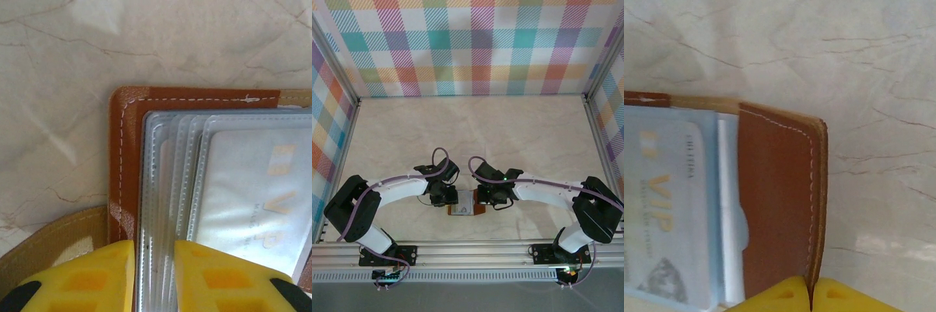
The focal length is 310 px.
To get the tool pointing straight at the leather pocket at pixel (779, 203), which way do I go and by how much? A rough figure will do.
Left: 13 mm, then up: 9 mm.
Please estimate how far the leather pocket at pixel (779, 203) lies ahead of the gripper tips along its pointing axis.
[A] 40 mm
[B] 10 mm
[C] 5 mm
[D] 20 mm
A
